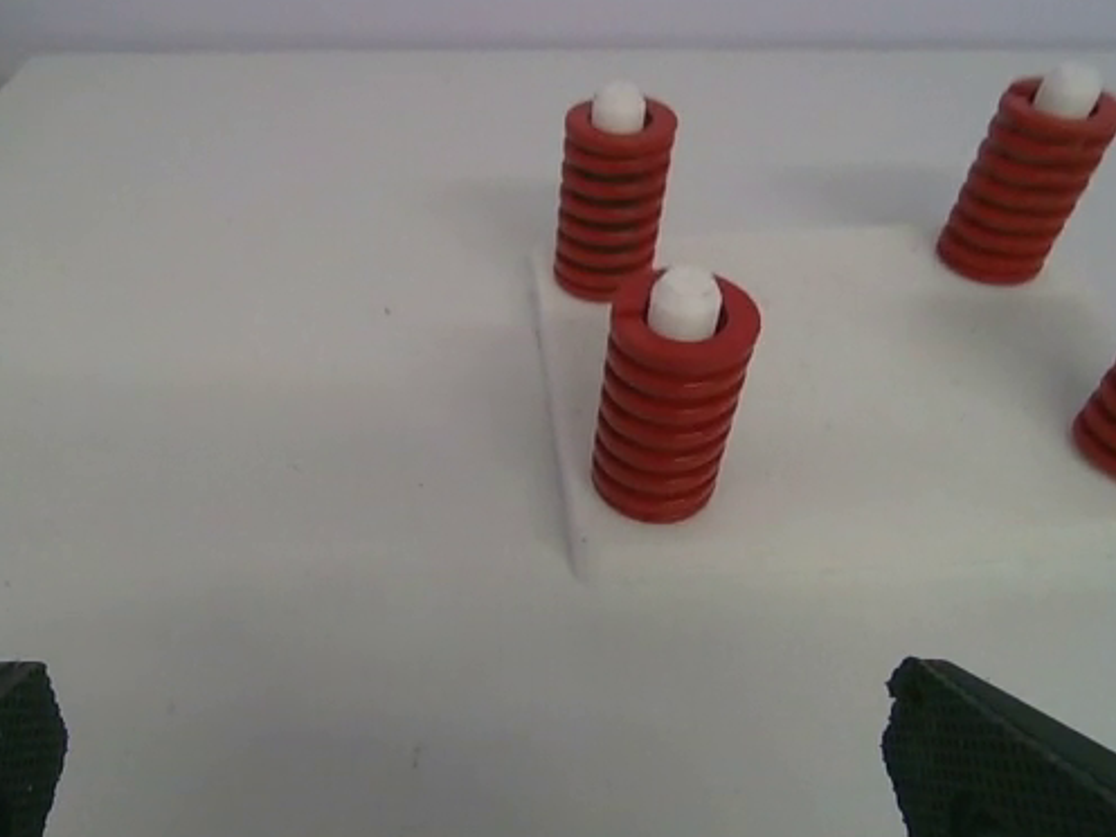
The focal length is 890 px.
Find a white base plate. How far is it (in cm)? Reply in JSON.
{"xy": [901, 444], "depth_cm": 22.0}
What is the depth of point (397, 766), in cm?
18.0
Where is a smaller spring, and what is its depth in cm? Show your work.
Position in the image: (617, 174)
Endpoints: (562, 195), (663, 203)
Span in the image = √((663 - 562)² + (203 - 195)²) = 101 px
Physical span ≈ 2.8 cm
Depth = focal length × physical span / span in the image = 890 × 2.8 / 101 = 24.7 cm
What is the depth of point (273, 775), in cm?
17.9
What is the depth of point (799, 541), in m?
0.20
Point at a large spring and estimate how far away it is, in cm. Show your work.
Position in the image: (671, 392)
Endpoints: (603, 389), (737, 406)
Span in the image = √((737 - 603)² + (406 - 389)²) = 135 px
Physical span ≈ 2.7 cm
Depth = focal length × physical span / span in the image = 890 × 2.7 / 135 = 17.8 cm
